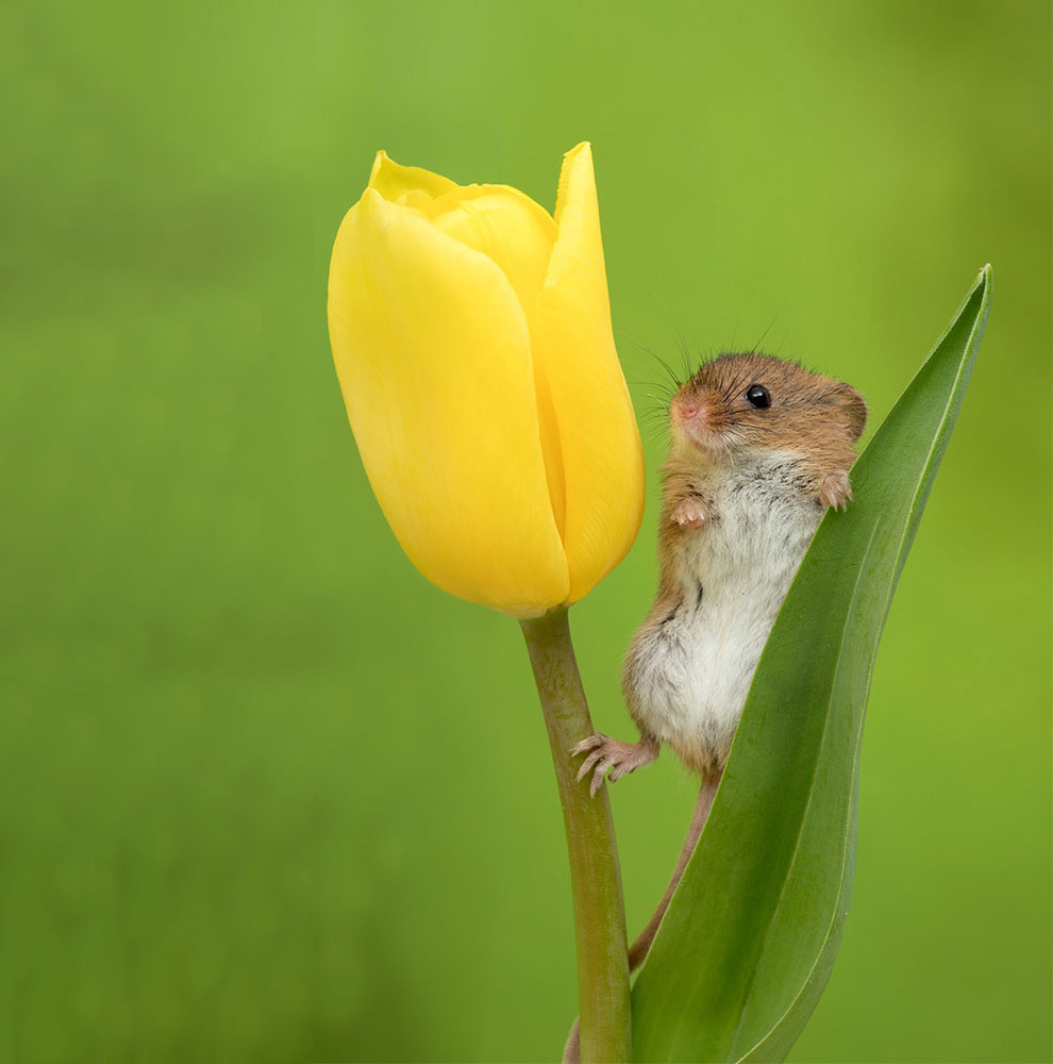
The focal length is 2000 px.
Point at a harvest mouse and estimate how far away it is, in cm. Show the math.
Pixel: (726, 561)
Opposite edges: (633, 969), (786, 365)
Span in the image = √((786 − 633)² + (969 − 365)²) = 623 px
Physical span ≈ 8.3 cm
Depth = focal length × physical span / span in the image = 2000 × 8.3 / 623 = 26.6 cm
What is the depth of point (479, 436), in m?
0.23
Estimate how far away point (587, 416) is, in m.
0.23
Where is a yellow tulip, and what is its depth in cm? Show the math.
Pixel: (488, 383)
Opposite edges: (434, 176), (546, 610)
Span in the image = √((546 − 434)² + (610 − 176)²) = 448 px
Physical span ≈ 5.1 cm
Depth = focal length × physical span / span in the image = 2000 × 5.1 / 448 = 22.8 cm
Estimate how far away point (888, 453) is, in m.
0.24
